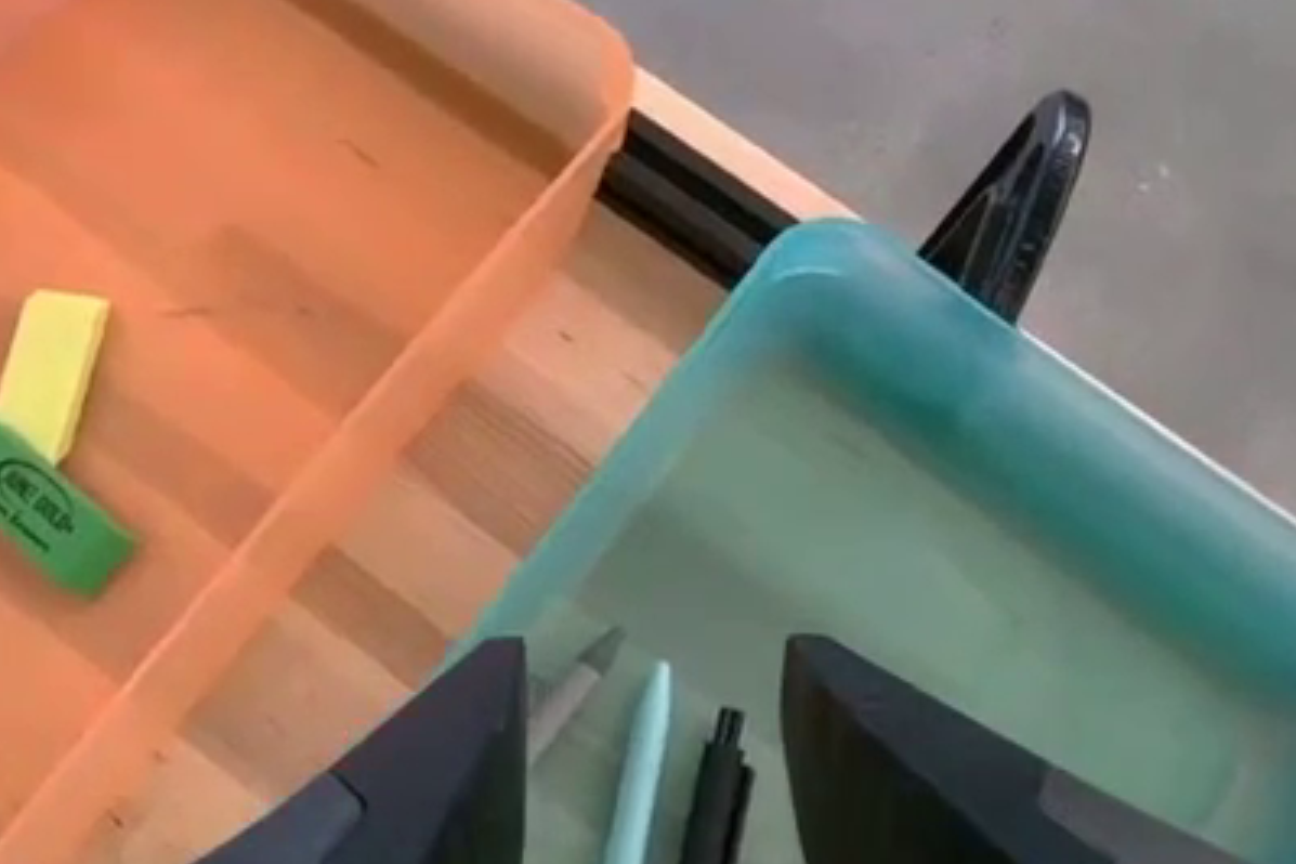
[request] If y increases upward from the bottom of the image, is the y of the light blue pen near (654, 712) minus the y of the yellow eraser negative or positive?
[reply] negative
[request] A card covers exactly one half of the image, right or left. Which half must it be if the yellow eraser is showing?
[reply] right
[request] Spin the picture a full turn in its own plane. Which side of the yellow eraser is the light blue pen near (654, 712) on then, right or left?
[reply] right
